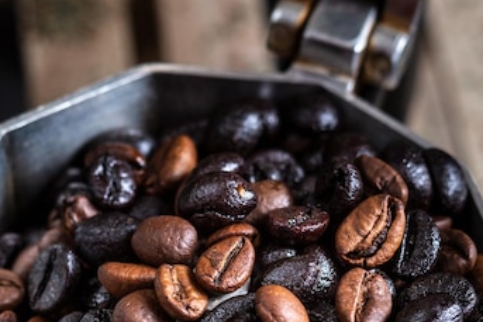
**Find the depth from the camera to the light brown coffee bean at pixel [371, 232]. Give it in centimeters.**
~25.2 centimeters.

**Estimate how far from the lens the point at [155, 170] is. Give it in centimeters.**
~27.1 centimeters.

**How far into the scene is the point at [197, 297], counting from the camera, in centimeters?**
~24.8 centimeters.

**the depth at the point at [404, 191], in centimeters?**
~25.9 centimeters.

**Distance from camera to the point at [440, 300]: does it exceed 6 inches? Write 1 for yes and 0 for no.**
1

